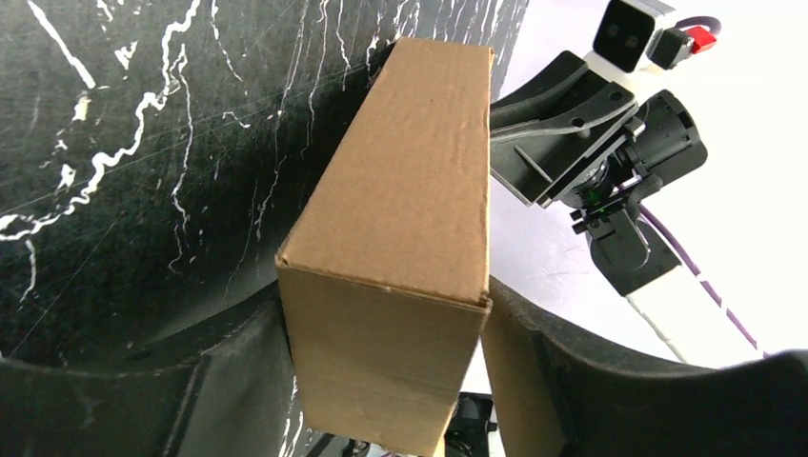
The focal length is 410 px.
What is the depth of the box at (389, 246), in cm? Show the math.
Physical size ≈ 5.1 cm
Edge pixels: (282, 246), (488, 247)
Apparent size = √((488 - 282)² + (247 - 246)²) = 206 px
Distance = focal length × physical size / apparent size = 410 × 5.1 / 206 = 10.2 cm
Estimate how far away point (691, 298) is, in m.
0.362
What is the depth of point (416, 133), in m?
0.143
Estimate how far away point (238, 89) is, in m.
0.126
